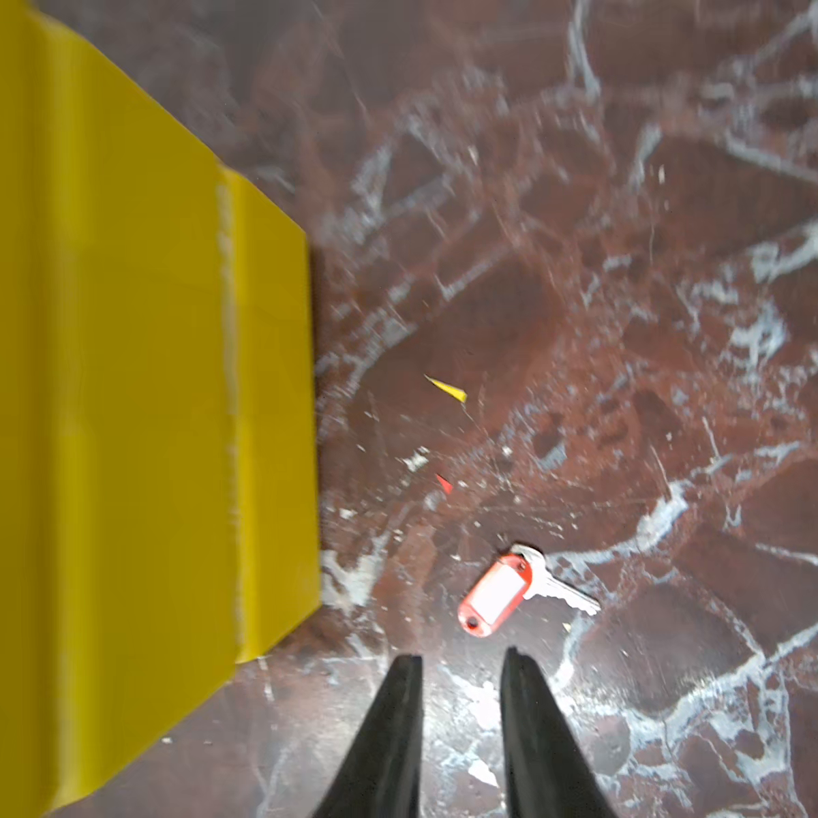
Operator: Sideways, where's the red-tagged key at (500,589) compared to the fingertips?
A: left 2 centimetres B: right 2 centimetres
Robot: B
Operator: my fingertips and the silver key at (545,586): how far apart?
A: 34 centimetres B: 16 centimetres
Robot: B
Operator: How far must the end effector move forward until its tips are level with the red-tagged key at (500,589)?
A: 6 centimetres B: 42 centimetres C: 12 centimetres D: 22 centimetres
Robot: C
